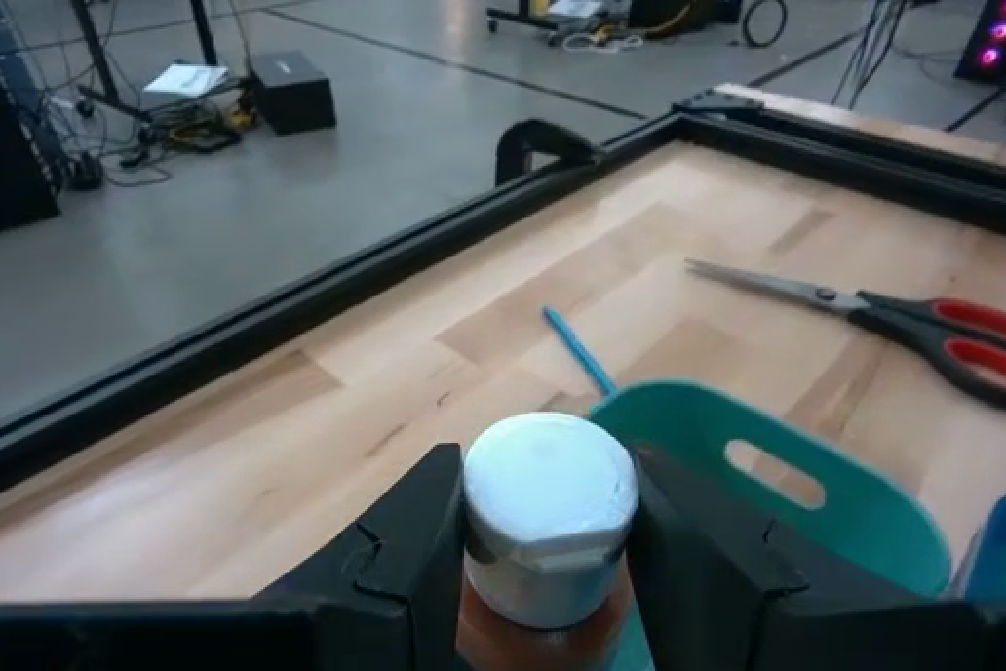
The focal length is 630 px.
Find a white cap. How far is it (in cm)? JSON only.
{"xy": [548, 467], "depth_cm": 9.8}
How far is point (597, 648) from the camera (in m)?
0.112
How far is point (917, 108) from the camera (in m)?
3.112
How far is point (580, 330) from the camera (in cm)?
34.0
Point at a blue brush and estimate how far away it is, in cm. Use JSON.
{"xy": [574, 344], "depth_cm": 32.7}
